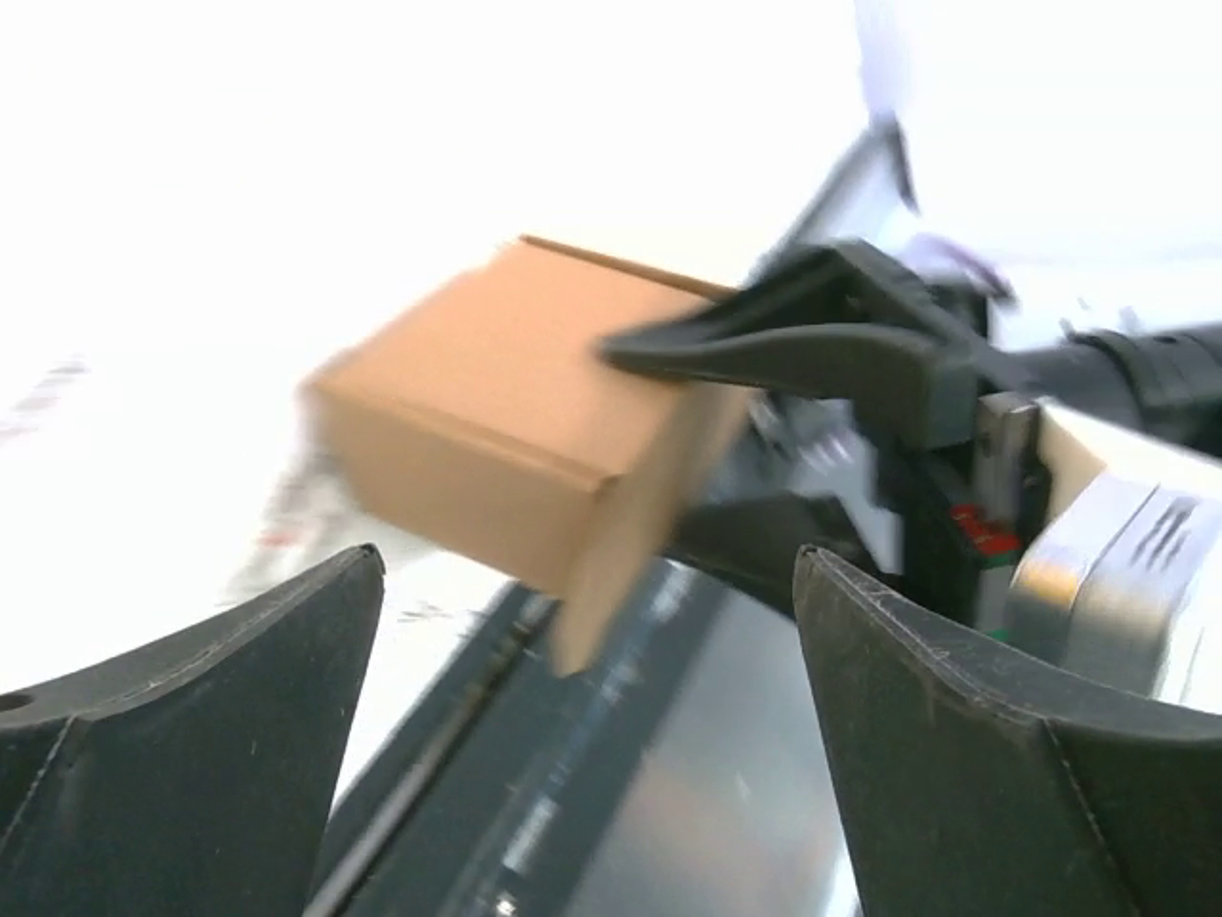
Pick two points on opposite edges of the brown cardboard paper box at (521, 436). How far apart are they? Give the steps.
True span ≈ 12.4 cm
Edges: (434, 540), (660, 271)
Apparent span = √((660 − 434)² + (540 − 271)²) = 351 px
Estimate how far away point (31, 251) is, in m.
0.19
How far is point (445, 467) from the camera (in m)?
0.22
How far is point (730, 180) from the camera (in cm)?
48.0
